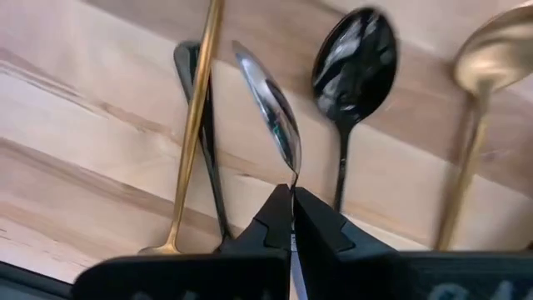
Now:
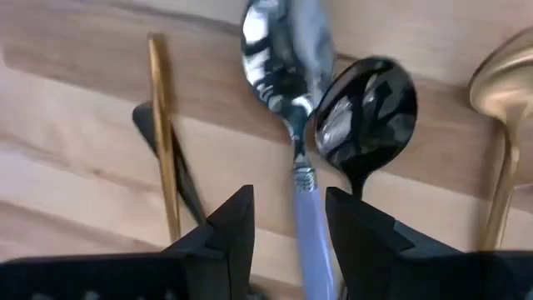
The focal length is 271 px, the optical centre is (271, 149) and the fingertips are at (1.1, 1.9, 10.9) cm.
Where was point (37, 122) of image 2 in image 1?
[54, 45]
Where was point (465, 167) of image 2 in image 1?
[442, 132]
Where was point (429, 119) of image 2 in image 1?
[419, 86]
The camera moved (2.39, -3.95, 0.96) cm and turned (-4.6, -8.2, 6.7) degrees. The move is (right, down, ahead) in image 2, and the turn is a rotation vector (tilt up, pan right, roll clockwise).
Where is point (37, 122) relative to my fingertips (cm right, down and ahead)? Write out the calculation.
Same point in image 1: (54, 45)
Lens distortion: small
With the camera's turn undone = (54, 45) rotated by (4.6, 8.2, -6.7) degrees = (96, 53)
Disparity in y = 53 - 122 = -69 px
Pixels from centre = 53 - 149 = -96 px
Depth = (focal length * move down - pixels from centre * move ahead) / disparity = (271 * (-3.95) - (-96) * 0.96) / (-69) = (-1070.45 - (-92.16)) / (-69) = -978.29 / (-69) = 14.2 cm
Right of the camera ~ -12.5 cm
Down from the camera ~ -1.5 cm
From the fingertips = (right, down, depth) - fingertips = (-12.5, -1.5, 14.2) - (1.1, 1.9, 10.9) = (-13.6, -3.4, 3.3) cm
Would the fingertips close on that exact spot? no
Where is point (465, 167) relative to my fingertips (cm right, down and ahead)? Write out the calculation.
Same point in image 1: (442, 132)
Lens distortion: small
With the camera's turn undone = (442, 132) rotated by (4.6, 8.2, -6.7) degrees = (500, 82)
Disparity in y = 82 - 167 = -85 px
Pixels from centre = 82 - 149 = -67 px
Depth = (focal length * move down - pixels from centre * move ahead) / disparity = (271 * (-3.95) - (-67) * 0.96) / (-85) = (-1070.45 - (-64.32)) / (-85) = -1006.13 / (-85) = 11.8 cm
Right of the camera = (x - centre x) * depth / focal length = (465 - 271) * 11.8 / 271 = 8.4 cm
Down from the camera = (y - centre y) * depth / focal length = (167 - 149) * 11.8 / 271 = 0.8 cm
From the fingertips = (right, down, depth) - fingertips = (8.4, 0.8, 11.8) - (1.1, 1.9, 10.9) = (7.3, -1.1, 0.9) cm
Would the fingertips close on that exact spot? no
